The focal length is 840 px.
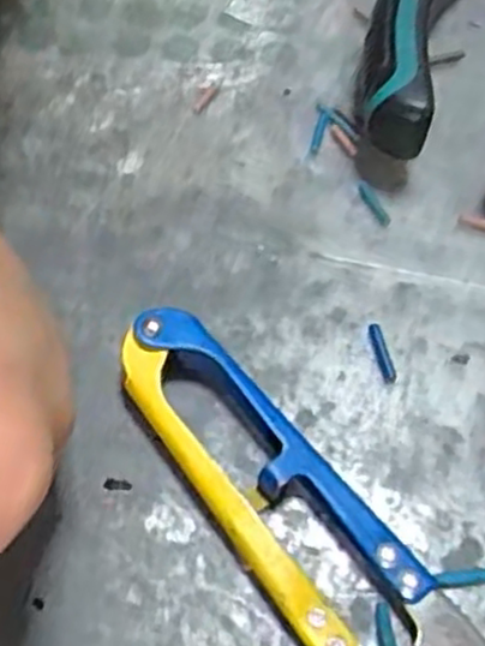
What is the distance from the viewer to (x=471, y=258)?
18.2 cm

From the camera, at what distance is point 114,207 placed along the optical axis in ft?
0.618

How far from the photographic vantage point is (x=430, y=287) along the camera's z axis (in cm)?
17.9

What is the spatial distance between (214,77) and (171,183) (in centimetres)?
3.5

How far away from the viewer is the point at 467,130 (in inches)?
7.79

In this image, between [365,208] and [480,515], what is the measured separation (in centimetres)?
6.9

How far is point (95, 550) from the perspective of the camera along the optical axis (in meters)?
0.150

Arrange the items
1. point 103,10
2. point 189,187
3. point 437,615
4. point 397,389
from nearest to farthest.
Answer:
point 437,615
point 397,389
point 189,187
point 103,10

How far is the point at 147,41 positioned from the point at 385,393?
11.1cm

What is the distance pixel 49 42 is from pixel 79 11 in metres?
0.014

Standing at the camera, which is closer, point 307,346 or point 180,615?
point 180,615

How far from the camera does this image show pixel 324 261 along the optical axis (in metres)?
0.181

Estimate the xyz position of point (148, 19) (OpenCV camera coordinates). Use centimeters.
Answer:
(-2.5, -8.2, 21.7)

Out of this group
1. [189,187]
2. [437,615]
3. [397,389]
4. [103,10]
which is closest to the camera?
[437,615]

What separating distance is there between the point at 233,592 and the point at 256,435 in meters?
0.029

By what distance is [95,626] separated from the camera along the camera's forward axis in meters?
0.144

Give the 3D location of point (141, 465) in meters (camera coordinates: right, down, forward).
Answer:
(-0.019, 0.026, 0.159)

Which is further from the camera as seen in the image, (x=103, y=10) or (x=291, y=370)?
(x=103, y=10)

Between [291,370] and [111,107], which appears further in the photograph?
[111,107]

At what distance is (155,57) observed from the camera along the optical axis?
8.27 inches

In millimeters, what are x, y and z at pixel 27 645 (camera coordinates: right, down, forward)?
(-36, 53, 143)

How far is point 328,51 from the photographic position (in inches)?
8.32

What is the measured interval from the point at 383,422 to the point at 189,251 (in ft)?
0.180
